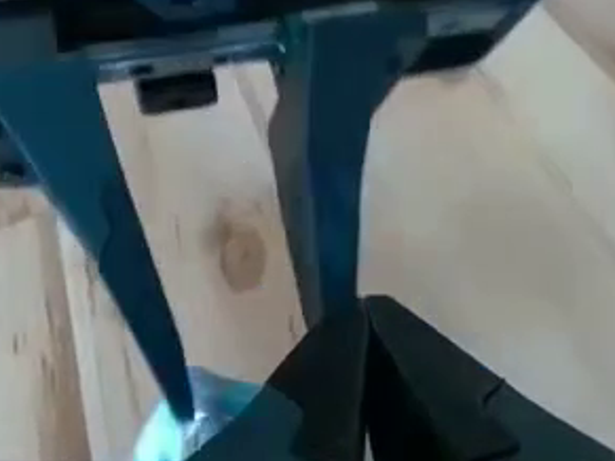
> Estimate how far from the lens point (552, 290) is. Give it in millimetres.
216mm
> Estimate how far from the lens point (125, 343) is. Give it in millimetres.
236mm
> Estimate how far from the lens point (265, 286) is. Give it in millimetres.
238mm
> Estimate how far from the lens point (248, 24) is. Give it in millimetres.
155mm
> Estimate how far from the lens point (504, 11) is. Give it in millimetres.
172mm
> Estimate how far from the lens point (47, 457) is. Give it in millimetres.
218mm
